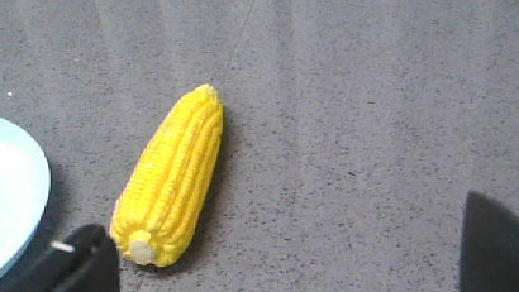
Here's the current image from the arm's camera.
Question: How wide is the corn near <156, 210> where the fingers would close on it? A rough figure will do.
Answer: approximately 5 cm

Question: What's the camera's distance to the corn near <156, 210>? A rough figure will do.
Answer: approximately 36 cm

